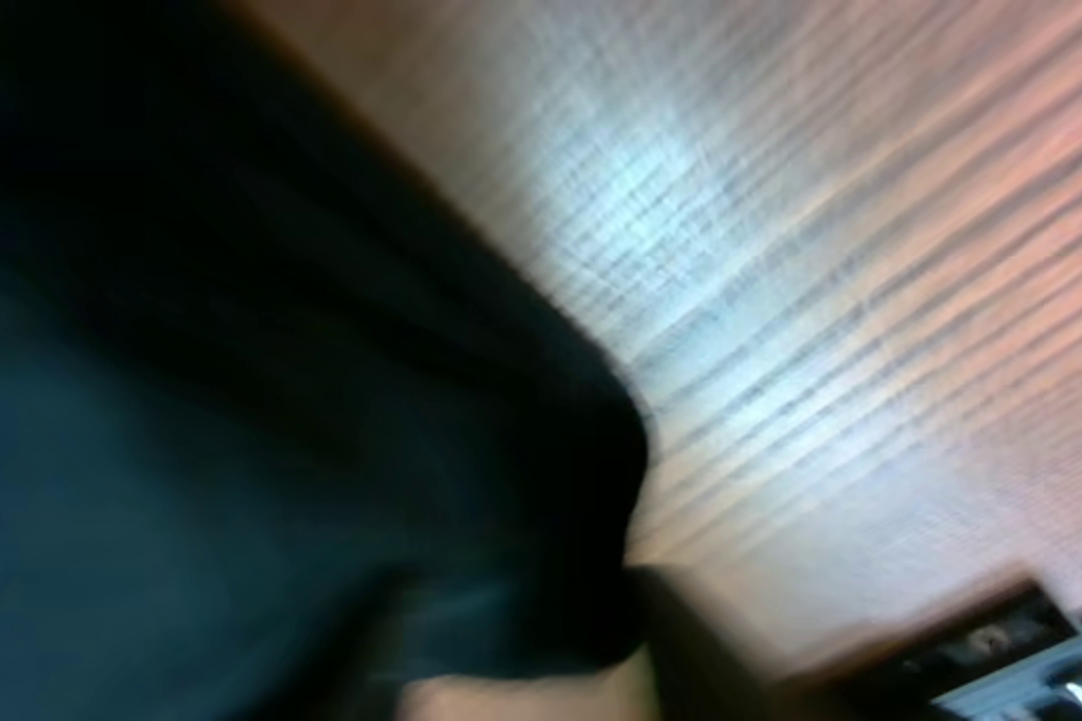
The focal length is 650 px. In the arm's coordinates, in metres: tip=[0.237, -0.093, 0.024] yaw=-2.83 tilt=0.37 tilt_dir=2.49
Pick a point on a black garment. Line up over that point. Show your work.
Black garment: at (271, 443)
Where the gripper would land: (495, 471)
Offset right in the image ≈ -0.033 m
Offset up in the image ≈ 0.014 m
Image right, in the arm's axes = (cos(yaw), sin(yaw)) = (cos(-2.83), sin(-2.83)) = (-0.952, -0.307)
Image up, in the arm's axes = (-sin(yaw), cos(yaw)) = (0.307, -0.952)
Move = offset right · image right + offset up · image up = -0.033 · (-0.952, -0.307) + 0.014 · (0.307, -0.952) = (0.036, -0.003) m
Target = tip + move = (0.237, -0.093) + (0.036, -0.003) = (0.273, -0.096) m
Distance to move = √(0.036² + (-0.003)²) = 0.036 m
Lined up to begin with (within 0.02 m)? 0.036 ≥ 0.02, so no
